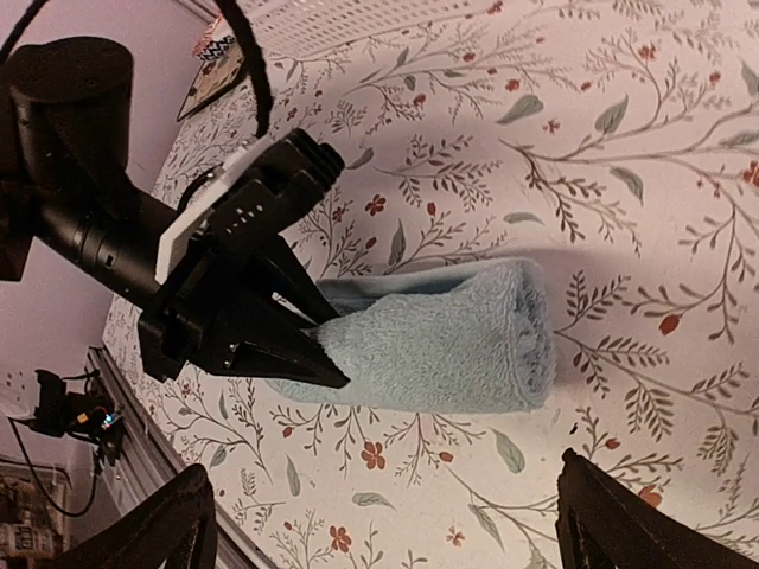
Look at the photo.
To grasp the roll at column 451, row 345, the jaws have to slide right.
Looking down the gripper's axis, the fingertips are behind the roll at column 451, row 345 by 68 millimeters.
